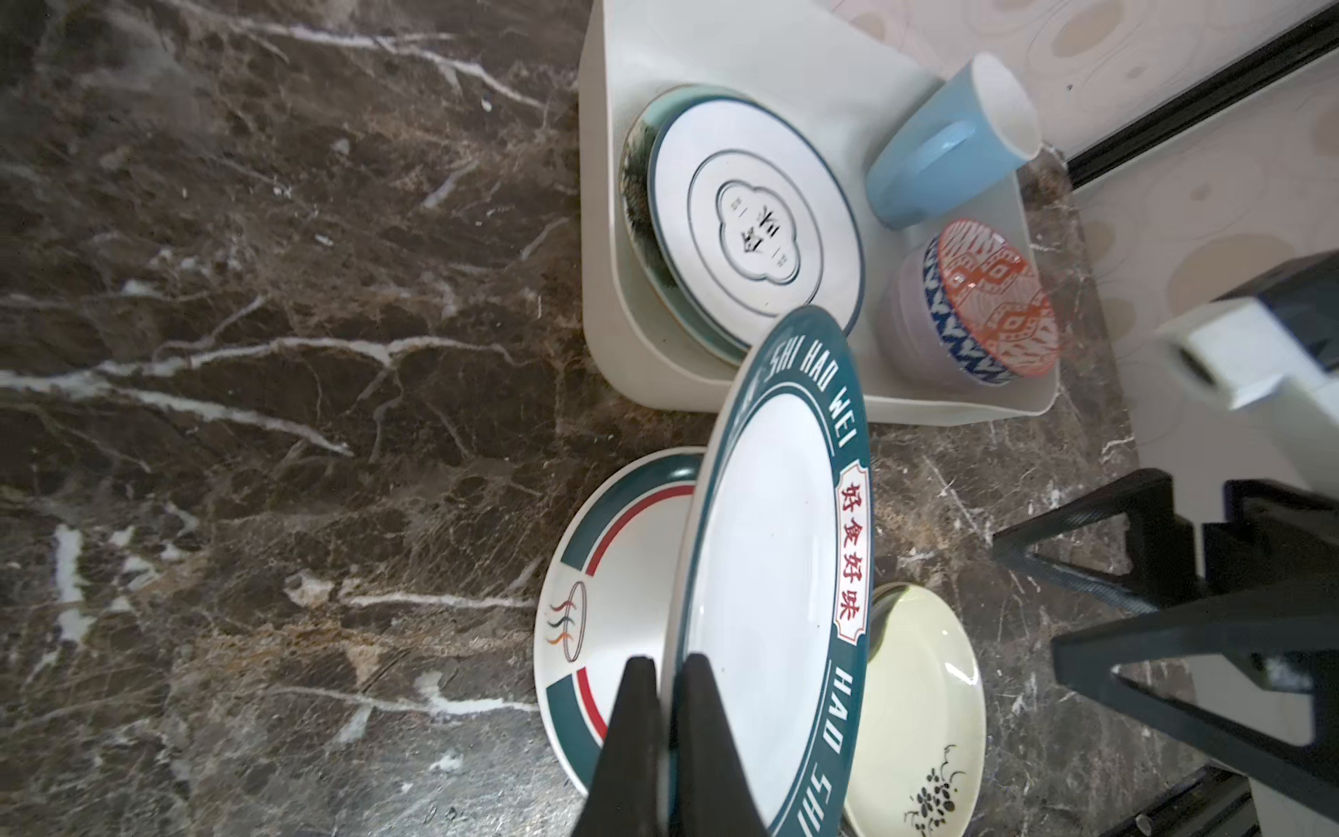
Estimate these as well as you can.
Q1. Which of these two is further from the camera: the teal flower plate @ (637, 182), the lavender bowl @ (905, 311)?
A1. My answer is the lavender bowl.

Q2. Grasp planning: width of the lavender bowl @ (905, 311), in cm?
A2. roughly 12.7 cm

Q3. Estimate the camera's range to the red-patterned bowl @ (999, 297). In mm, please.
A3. It's about 369 mm away.

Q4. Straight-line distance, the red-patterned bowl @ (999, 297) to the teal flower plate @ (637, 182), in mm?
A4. approx 296 mm

